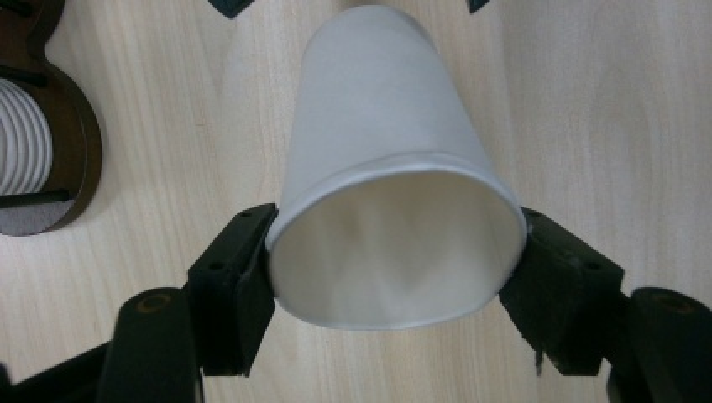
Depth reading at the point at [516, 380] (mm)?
194mm.
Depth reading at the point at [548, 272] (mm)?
71mm.
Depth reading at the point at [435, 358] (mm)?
199mm.
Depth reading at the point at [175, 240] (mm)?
214mm.
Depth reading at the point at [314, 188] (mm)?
66mm.
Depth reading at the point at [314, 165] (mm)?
71mm.
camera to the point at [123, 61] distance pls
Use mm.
Close to 205mm.
